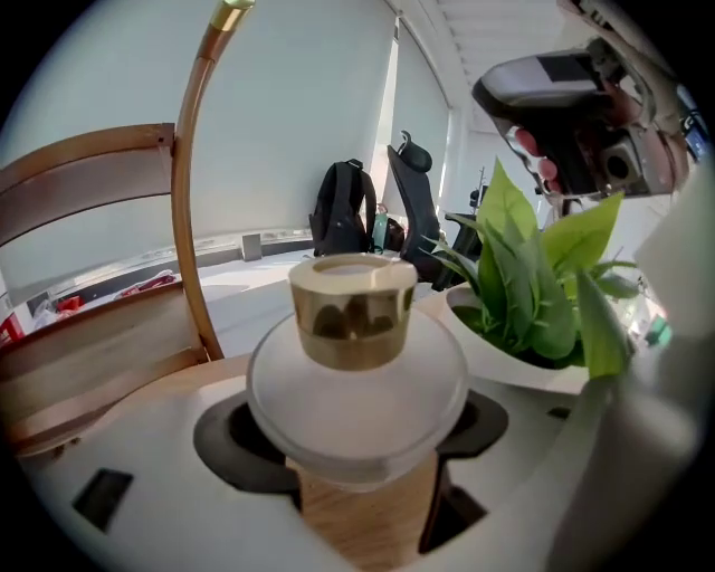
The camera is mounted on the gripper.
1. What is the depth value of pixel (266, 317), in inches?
20.2
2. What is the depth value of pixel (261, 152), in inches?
19.3
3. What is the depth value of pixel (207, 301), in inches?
13.7
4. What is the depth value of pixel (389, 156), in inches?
28.2
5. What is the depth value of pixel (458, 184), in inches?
92.7
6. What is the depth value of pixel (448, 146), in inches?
80.9
